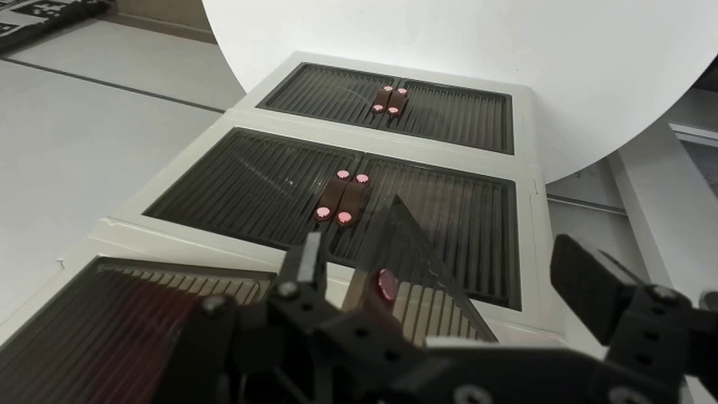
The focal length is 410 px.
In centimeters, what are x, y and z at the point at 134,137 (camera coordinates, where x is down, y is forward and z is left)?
(-17.0, 108.2, 59.1)

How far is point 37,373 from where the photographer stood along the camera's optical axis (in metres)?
0.31

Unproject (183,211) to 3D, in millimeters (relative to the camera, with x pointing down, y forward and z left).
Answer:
(10, 433, 185)

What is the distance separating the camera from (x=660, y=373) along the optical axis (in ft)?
0.27

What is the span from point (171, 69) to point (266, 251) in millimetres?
1233

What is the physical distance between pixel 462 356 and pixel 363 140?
47.9 cm

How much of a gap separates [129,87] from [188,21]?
0.49m

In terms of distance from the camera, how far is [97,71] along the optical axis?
134.5 centimetres

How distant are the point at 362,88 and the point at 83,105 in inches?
36.95

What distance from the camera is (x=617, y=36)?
635mm

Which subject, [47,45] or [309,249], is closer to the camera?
[309,249]

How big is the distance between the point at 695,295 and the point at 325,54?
0.72 m

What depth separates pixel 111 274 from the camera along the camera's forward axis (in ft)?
1.24

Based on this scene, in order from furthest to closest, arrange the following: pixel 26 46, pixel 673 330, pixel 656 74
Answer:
pixel 26 46
pixel 656 74
pixel 673 330

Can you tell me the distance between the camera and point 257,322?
0.361 ft

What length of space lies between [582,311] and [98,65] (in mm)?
1638

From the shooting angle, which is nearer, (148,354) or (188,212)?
(148,354)

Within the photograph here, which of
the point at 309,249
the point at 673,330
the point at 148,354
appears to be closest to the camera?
the point at 673,330

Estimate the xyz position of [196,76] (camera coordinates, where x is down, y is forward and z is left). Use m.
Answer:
(-0.414, 1.359, 0.537)

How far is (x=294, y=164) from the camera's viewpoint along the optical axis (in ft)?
1.70

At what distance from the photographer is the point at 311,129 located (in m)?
0.57

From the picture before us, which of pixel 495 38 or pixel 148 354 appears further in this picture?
pixel 495 38

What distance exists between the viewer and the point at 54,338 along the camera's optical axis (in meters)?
0.33
